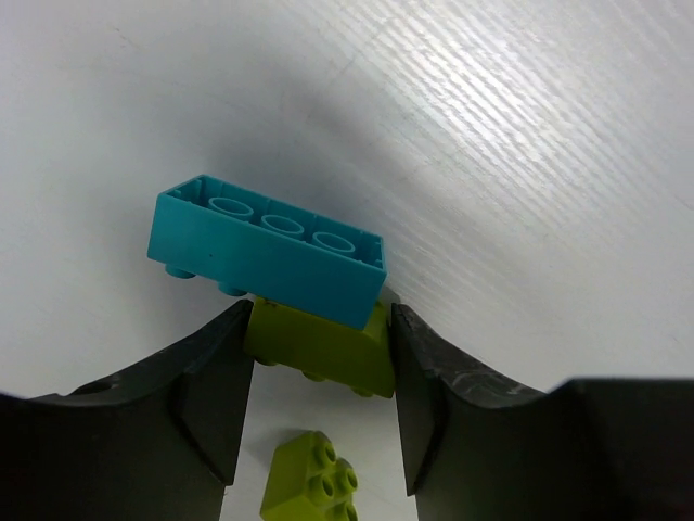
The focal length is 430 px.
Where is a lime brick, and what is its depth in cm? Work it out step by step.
Position in the image: (324, 350)
Edge pixels: (244, 345), (388, 350)
Span in the image = √((388 - 244)² + (350 - 345)²) = 144 px
Actual span ≈ 4.3 cm
Depth = focal length × actual span / span in the image = 430 × 4.3 / 144 = 12.8 cm
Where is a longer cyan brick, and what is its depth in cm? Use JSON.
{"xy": [272, 250], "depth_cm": 11.3}
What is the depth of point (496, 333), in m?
0.152
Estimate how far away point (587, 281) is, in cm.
14.3
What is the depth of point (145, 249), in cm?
14.8
